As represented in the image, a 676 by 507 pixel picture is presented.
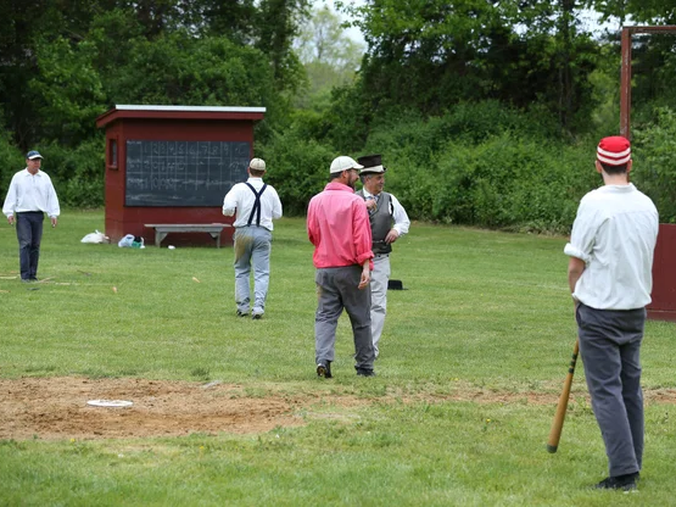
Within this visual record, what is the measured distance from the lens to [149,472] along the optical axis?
22.1 feet

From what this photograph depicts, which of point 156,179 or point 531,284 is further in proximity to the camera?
point 156,179

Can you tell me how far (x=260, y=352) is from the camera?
471 inches

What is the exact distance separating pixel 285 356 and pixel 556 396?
10.2ft

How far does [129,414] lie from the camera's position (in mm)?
8605

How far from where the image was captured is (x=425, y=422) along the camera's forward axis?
833cm

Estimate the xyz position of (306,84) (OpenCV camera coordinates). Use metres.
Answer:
(-1.61, -8.58, 61.42)

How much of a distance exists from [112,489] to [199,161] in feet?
68.9

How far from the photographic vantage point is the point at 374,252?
1156 centimetres

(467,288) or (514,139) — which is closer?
(467,288)

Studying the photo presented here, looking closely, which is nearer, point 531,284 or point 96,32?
point 531,284

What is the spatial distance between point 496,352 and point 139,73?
3727 cm

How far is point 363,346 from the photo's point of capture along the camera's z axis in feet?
34.3

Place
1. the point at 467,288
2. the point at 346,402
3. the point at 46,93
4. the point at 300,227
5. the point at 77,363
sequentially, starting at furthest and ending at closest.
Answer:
the point at 46,93
the point at 300,227
the point at 467,288
the point at 77,363
the point at 346,402

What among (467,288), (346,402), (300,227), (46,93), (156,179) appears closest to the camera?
(346,402)

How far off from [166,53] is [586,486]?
42817 millimetres

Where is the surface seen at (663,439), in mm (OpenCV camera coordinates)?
(2167, 1238, 8031)

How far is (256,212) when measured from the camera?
1471 cm

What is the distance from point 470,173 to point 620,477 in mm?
29865

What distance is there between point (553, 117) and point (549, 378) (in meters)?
34.8

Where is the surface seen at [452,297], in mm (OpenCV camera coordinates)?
(1686, 655, 17769)

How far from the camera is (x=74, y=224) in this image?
33212 millimetres

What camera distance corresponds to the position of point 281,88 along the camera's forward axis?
187 ft
